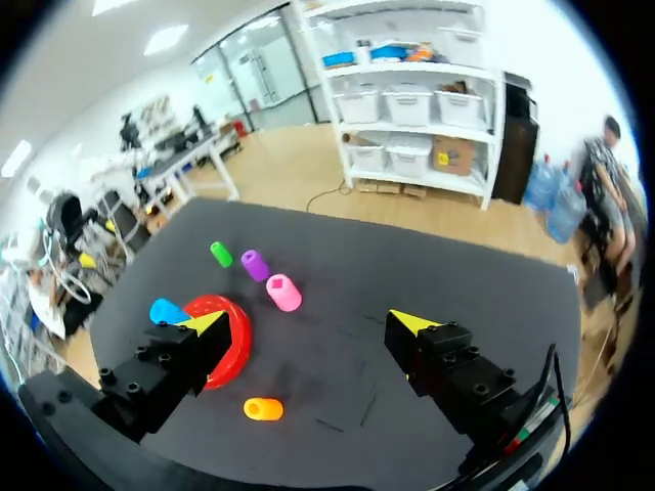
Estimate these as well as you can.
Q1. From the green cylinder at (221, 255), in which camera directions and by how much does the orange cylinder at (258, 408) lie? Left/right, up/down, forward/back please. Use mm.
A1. right by 122; down by 166; back by 219

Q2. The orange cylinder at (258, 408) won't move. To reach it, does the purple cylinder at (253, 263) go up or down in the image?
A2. down

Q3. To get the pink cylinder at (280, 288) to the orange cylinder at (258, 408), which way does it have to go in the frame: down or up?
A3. down

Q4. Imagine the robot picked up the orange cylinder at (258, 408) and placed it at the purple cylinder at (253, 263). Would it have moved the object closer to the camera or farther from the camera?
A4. farther

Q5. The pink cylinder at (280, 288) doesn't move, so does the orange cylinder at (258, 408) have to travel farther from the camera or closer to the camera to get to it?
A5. farther

